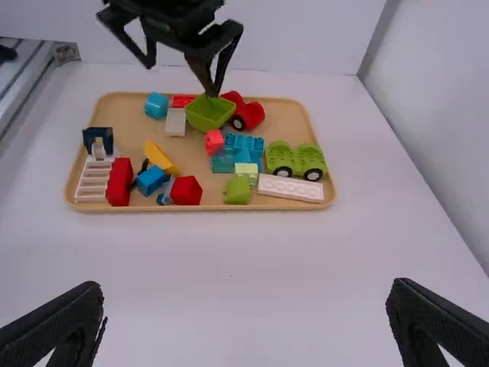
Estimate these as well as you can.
Query: Measure longest side of the long white block.
[1] 15.2 centimetres
[2] 9.6 centimetres
Result: [2]
Query: What's the depth to the long white block?
[1] 43.3 centimetres
[2] 75.5 centimetres
[3] 24.8 centimetres
[4] 14.2 centimetres
Result: [1]
Query: i need the depth for the wooden tray
[1] 61.9 centimetres
[2] 92.4 centimetres
[3] 41.5 centimetres
Result: [3]
